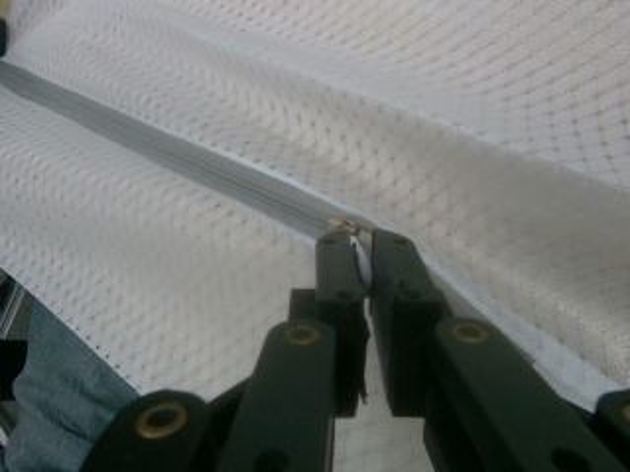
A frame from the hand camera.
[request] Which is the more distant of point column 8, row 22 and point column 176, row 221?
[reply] Point column 8, row 22.
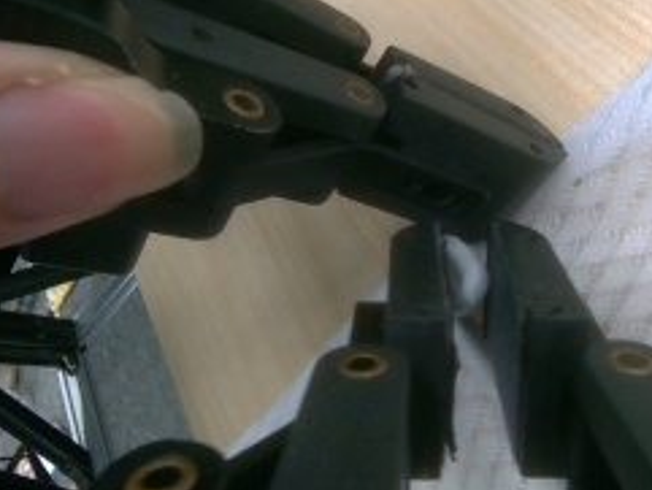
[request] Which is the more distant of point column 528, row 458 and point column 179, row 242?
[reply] Point column 179, row 242.
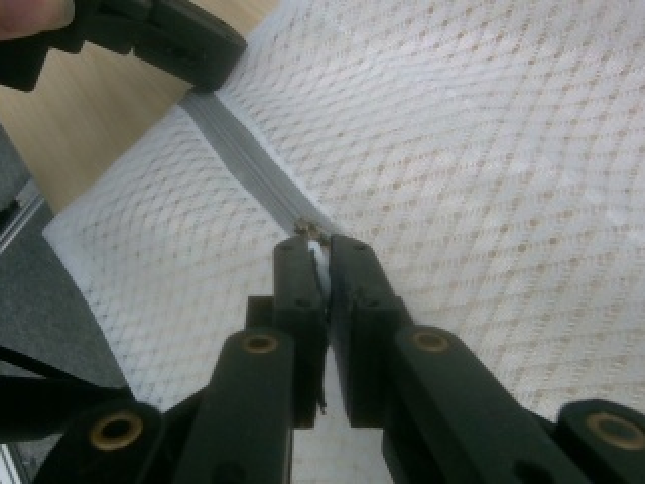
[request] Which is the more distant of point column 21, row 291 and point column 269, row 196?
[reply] Point column 21, row 291.
